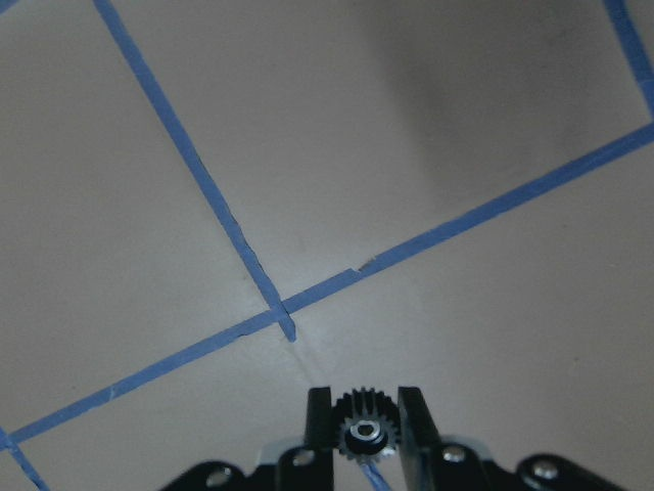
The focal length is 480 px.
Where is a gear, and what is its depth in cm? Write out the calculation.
Position in the image: (366, 416)
Opposite edges: (364, 388), (369, 462)
Span in the image = √((369 − 364)² + (462 − 388)²) = 74 px
True span ≈ 2.3 cm
Distance from the camera = focal length × true span ÷ span in the image = 480 × 2.3 ÷ 74 = 14.9 cm
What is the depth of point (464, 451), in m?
0.114
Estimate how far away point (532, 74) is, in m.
0.258
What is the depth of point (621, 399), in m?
0.300
